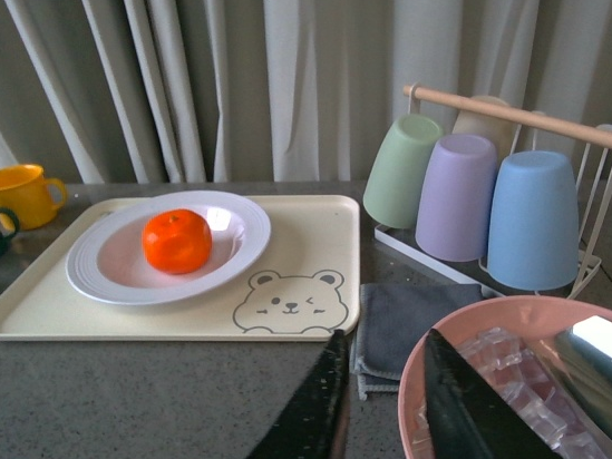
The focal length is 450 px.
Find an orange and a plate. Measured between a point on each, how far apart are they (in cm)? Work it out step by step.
Orange: pixel (177, 234), depth ~ 47.1 cm
Plate: pixel (108, 270), depth ~ 47.6 cm
Offset across the image ~ 8.6 cm
Depth offset = 47.6 - 47.1 = 0.5 cm
Distance = sqrt(offset across the image**2 + depth offset**2) = sqrt(8.6**2 + 0.5**2) = 8.6 cm
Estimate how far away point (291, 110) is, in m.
0.608
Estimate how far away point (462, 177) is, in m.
0.387
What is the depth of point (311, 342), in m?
0.416
